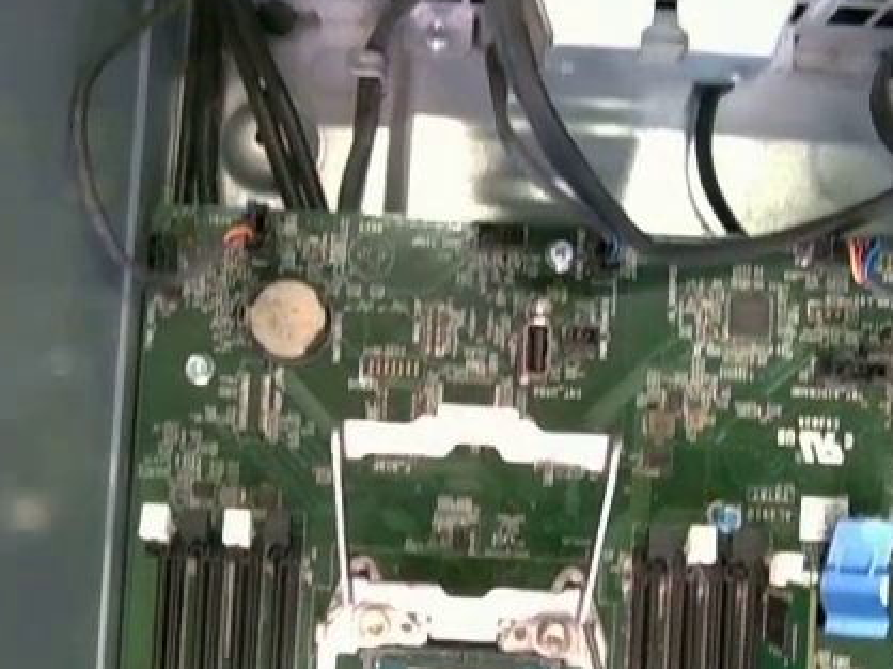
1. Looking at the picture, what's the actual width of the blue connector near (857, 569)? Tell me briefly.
roughly 0.018 metres
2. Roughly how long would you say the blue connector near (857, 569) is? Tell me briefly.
I'd guess 0.030 metres.
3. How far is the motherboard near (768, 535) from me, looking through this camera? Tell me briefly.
The motherboard near (768, 535) sits about 0.224 metres away.
